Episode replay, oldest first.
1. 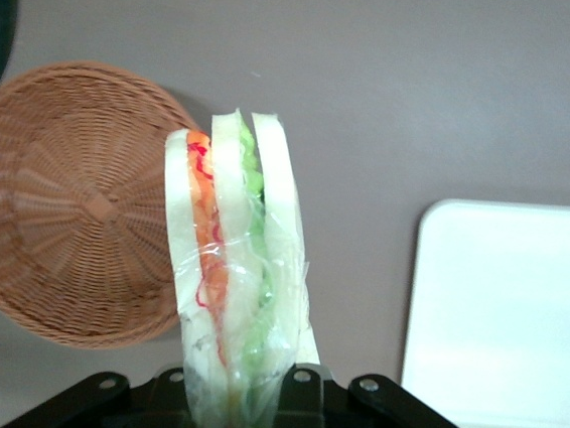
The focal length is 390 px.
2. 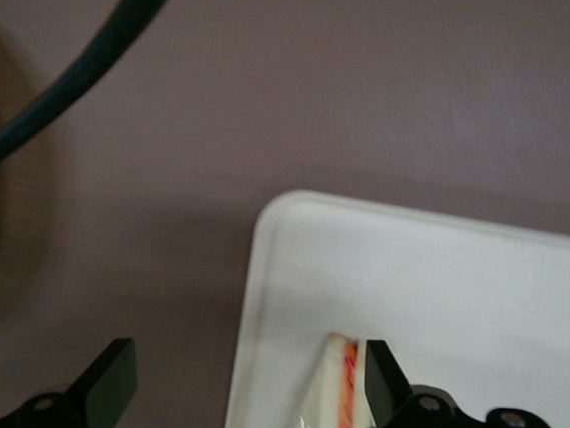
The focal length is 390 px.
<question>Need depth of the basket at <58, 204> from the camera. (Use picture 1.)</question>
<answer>43.2 cm</answer>
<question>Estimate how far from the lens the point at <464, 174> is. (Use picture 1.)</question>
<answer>42.1 cm</answer>
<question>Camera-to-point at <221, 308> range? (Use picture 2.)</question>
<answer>29.4 cm</answer>
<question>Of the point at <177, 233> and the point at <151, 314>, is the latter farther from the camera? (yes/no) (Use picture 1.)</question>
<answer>Yes</answer>
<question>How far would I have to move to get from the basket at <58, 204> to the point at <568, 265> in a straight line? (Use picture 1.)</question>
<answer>56.5 cm</answer>
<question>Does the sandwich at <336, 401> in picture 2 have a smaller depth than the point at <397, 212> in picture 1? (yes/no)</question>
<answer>Yes</answer>
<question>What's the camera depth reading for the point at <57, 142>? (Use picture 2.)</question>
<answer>30.5 cm</answer>
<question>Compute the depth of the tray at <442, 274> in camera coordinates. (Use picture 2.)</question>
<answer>25.9 cm</answer>
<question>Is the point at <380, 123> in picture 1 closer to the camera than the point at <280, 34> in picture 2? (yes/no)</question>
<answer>No</answer>
